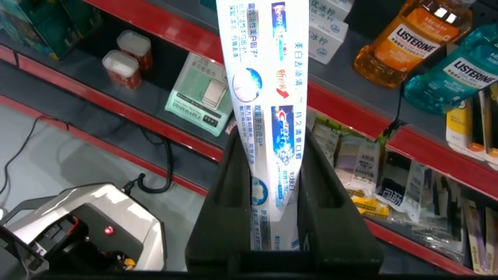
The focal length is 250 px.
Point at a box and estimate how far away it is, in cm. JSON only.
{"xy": [327, 30], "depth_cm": 34.2}
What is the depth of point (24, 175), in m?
1.082
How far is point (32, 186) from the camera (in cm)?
107.3
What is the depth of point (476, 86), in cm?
32.5
